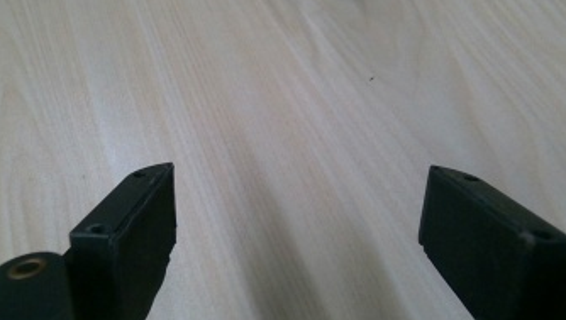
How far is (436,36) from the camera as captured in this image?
0.165m

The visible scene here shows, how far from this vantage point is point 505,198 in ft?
0.260

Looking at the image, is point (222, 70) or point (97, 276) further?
point (222, 70)

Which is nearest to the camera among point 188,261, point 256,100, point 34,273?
point 34,273

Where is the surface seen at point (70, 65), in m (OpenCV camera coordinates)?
(-0.104, -0.046, 0.173)

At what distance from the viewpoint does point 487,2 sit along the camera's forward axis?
0.169m

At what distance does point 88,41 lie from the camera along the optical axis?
0.177 m

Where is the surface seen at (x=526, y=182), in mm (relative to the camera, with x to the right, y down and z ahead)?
(90, 8, 141)

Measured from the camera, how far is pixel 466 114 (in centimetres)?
15.1

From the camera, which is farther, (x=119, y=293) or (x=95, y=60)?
(x=95, y=60)

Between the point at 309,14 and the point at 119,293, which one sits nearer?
the point at 119,293

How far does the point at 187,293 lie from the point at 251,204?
0.134ft

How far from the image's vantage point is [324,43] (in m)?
0.167

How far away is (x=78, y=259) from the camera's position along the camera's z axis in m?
0.063

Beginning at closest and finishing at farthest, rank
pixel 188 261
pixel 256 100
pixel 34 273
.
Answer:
pixel 34 273 → pixel 188 261 → pixel 256 100

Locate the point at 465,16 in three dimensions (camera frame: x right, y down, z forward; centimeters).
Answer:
(8.1, -6.4, 16.7)

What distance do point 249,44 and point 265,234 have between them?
0.087 meters

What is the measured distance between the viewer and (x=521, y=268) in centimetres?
6.7

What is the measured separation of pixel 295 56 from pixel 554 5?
0.114 meters

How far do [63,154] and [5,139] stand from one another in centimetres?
3.2

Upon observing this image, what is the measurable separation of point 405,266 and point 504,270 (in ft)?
0.213

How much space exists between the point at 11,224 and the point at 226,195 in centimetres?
9.2

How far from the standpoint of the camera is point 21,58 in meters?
0.176
